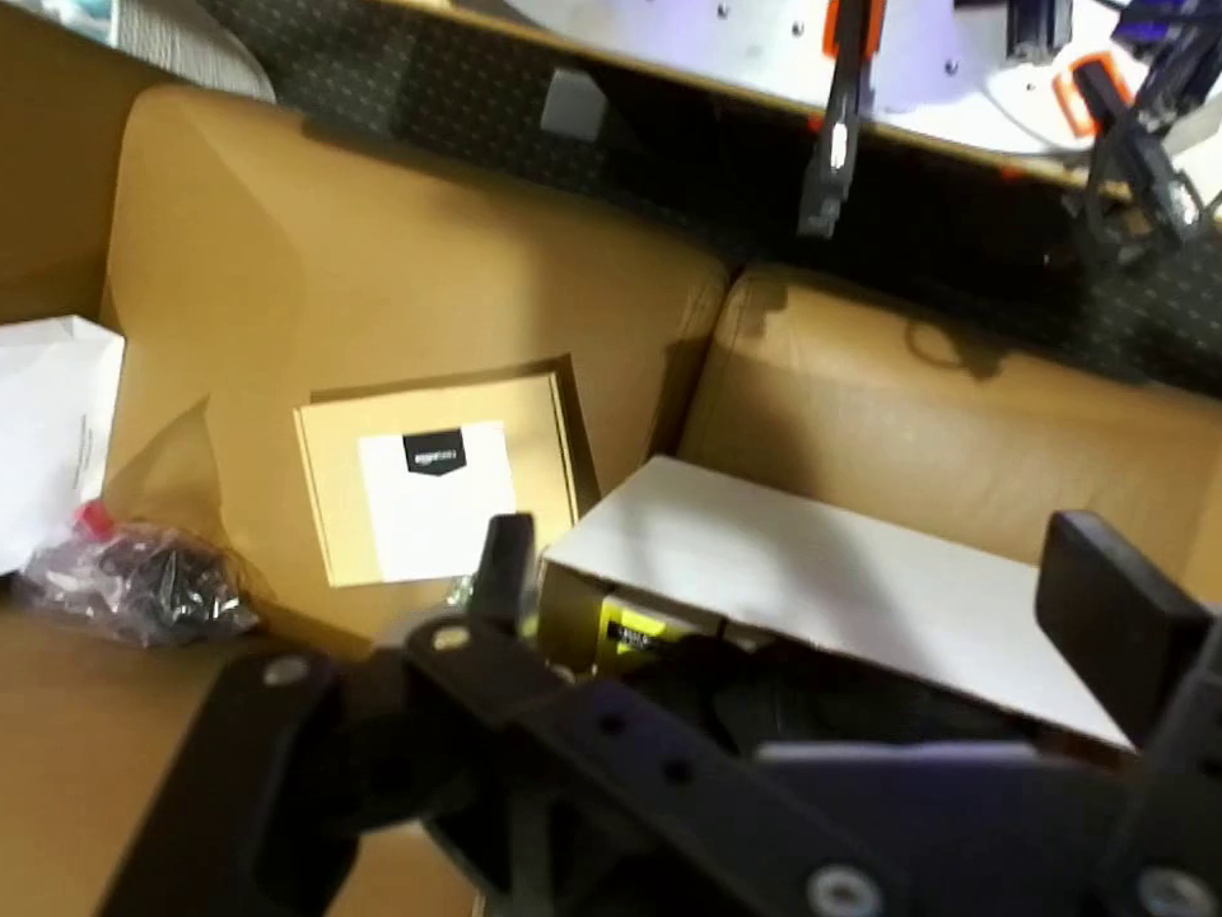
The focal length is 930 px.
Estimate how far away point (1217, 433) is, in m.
0.752
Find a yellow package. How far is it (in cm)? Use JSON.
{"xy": [634, 629], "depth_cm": 76.5}
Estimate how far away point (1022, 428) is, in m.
0.758
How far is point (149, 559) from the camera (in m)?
0.875
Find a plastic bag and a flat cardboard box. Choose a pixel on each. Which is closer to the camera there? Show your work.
Plastic bag: pixel (143, 585), depth: about 87.0 cm
Flat cardboard box: pixel (539, 446), depth: about 78.7 cm
Depths: 78.7 < 87.0
Answer: flat cardboard box
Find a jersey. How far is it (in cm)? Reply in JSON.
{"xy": [793, 697], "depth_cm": 62.0}
